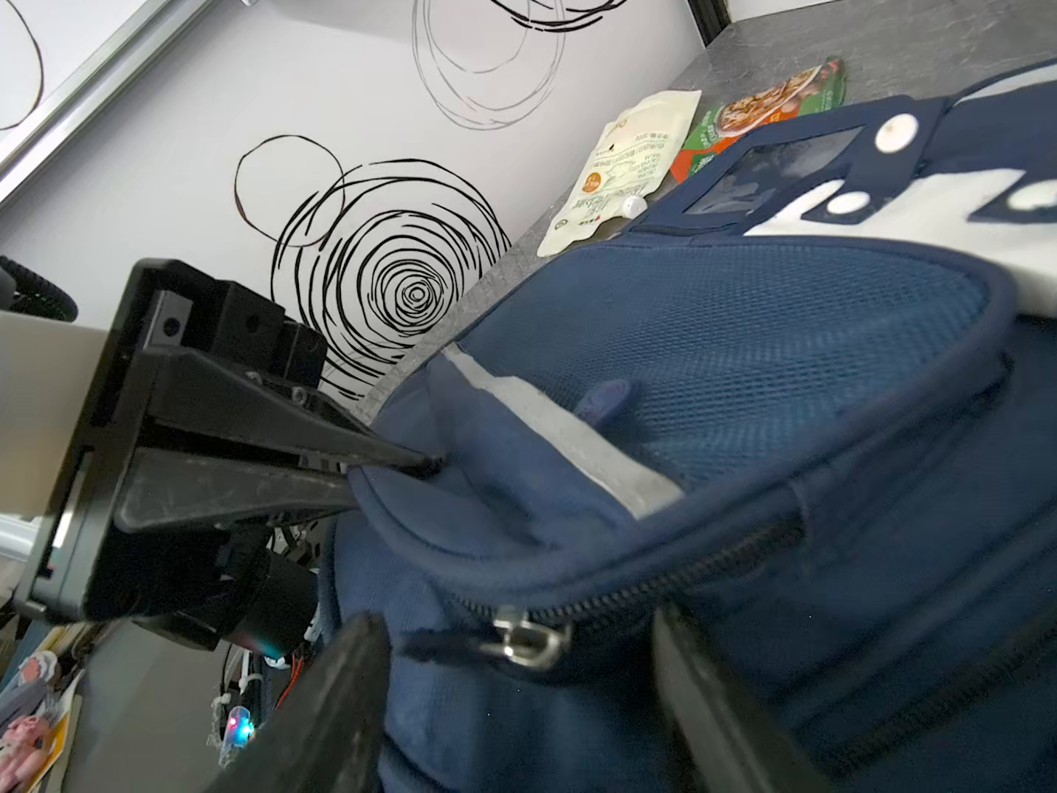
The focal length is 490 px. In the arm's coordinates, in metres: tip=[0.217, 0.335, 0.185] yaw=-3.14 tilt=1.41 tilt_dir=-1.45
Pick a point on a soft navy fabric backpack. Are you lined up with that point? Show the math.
Soft navy fabric backpack: pixel (765, 391)
Going straight down, the gripper lands: below the image
Offset right in the image ≈ 0.059 m
Offset up in the image ≈ 0.046 m
Image right, in the arm's axes = (cos(yaw), sin(yaw)) = (cos(-3.14), sin(-3.14)) = (-1.000, -0.002)
Image up, in the arm's axes = (-sin(yaw), cos(yaw)) = (0.002, -1.000)
Move = offset right * image right + offset up * image up = 0.059 * (-1.000, -0.002) + 0.046 * (0.002, -1.000) = (-0.059, -0.046) m
Goal = tip + move = (0.217, 0.335) + (-0.059, -0.046) = (0.158, 0.289) m
Length of the move = sqrt((-0.059)^2 + (-0.046)^2) = 0.075 m
Lined up (within 0.02 m)? 0.075 >= 0.02, so no
